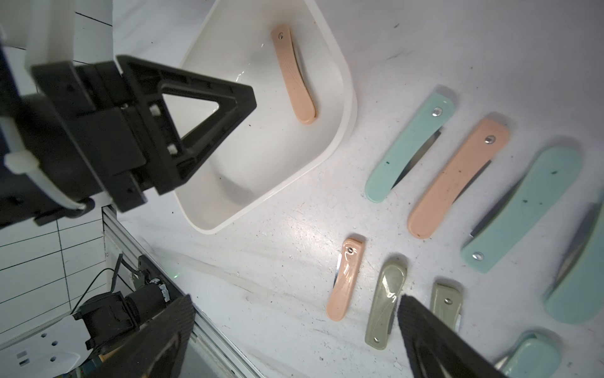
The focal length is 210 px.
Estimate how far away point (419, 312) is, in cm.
8.2
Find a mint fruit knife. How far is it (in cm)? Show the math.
Position in the image: (418, 137)
Edges: (396, 139), (420, 157)
Span in the image = sqrt((420 - 396)**2 + (157 - 139)**2) = 30 px
Physical span ~ 2.5 cm
Distance from the camera = focal length * physical span / span in the image = 210 * 2.5 / 30 = 17.5 cm
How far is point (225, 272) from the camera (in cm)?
35.3
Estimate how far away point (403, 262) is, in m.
0.21
